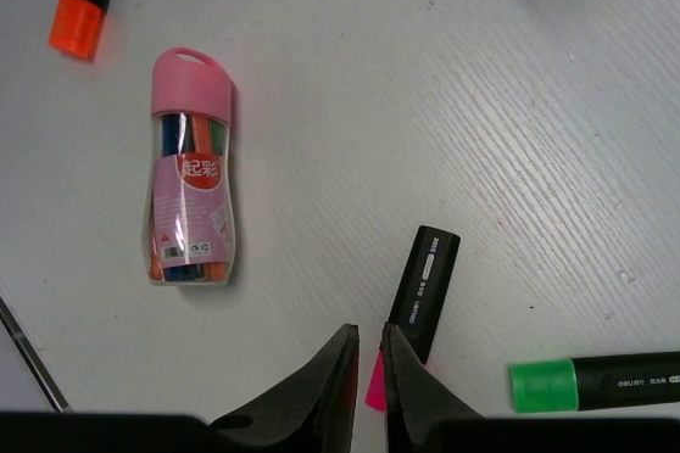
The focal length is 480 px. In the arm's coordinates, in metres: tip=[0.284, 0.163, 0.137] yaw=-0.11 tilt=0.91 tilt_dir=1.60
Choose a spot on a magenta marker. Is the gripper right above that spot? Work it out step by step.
Magenta marker: pixel (421, 295)
Spot straight below the gripper: (416, 316)
Error right in the image ~ 0.003 m
Error up in the image ~ 0.011 m
Image right, in the arm's axes = (cos(yaw), sin(yaw)) = (cos(-0.11), sin(-0.11)) = (0.994, -0.110)
Image up, in the arm's axes = (-sin(yaw), cos(yaw)) = (0.110, 0.994)
Move = error right * image right + error up * image up = 0.003 * (0.994, -0.110) + 0.011 * (0.110, 0.994) = (0.004, 0.011) m
Target = tip + move = (0.284, 0.163) + (0.004, 0.011) = (0.288, 0.174) m
Length of the move = sqrt(0.004**2 + 0.011**2) = 0.012 m
Lined up (within 0.02 m)? 0.012 < 0.02, so yes
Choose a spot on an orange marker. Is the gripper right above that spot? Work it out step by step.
Orange marker: pixel (82, 5)
Spot straight below the gripper: (416, 316)
Error right in the image ~ -0.209 m
Error up in the image ~ 0.190 m
Image right, in the arm's axes = (cos(yaw), sin(yaw)) = (cos(-0.11), sin(-0.11)) = (0.994, -0.110)
Image up, in the arm's axes = (-sin(yaw), cos(yaw)) = (0.110, 0.994)
Move = error right * image right + error up * image up = -0.209 * (0.994, -0.110) + 0.190 * (0.110, 0.994) = (-0.187, 0.212) m
Target = tip + move = (0.284, 0.163) + (-0.187, 0.212) = (0.097, 0.375) m
Length of the move = sqrt((-0.187)**2 + 0.212**2) = 0.283 m
Lined up (within 0.02 m)? 0.283 >= 0.02, so no
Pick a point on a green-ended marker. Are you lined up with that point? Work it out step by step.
Green-ended marker: pixel (642, 379)
Spot straight below the gripper: (416, 316)
Error right in the image ~ 0.115 m
Error up in the image ~ -0.031 m
Image right, in the arm's axes = (cos(yaw), sin(yaw)) = (cos(-0.11), sin(-0.11)) = (0.994, -0.110)
Image up, in the arm's axes = (-sin(yaw), cos(yaw)) = (0.110, 0.994)
Move = error right * image right + error up * image up = 0.115 * (0.994, -0.110) + (-0.031) * (0.110, 0.994) = (0.111, -0.043) m
Target = tip + move = (0.284, 0.163) + (0.111, -0.043) = (0.395, 0.120) m
Length of the move = sqrt(0.111**2 + (-0.043)**2) = 0.119 m
Lined up (within 0.02 m)? 0.119 >= 0.02, so no
